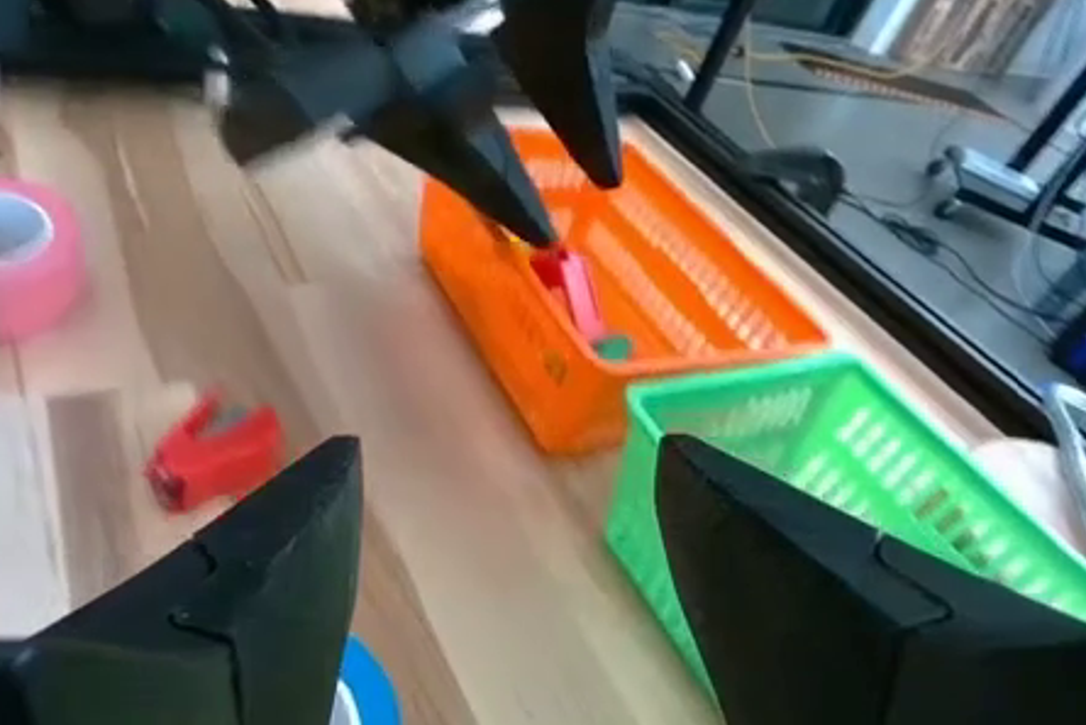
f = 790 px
> In top-left-origin pixel coordinates, is the y of the blue tape roll minus the y of the red staple remover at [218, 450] negative or positive?
positive
> On which side should I place a label so it sits over the blue tape roll, right or left?
left
> If the blue tape roll were pushed to the right in the image, would it end up nearer the photo's centre?
yes
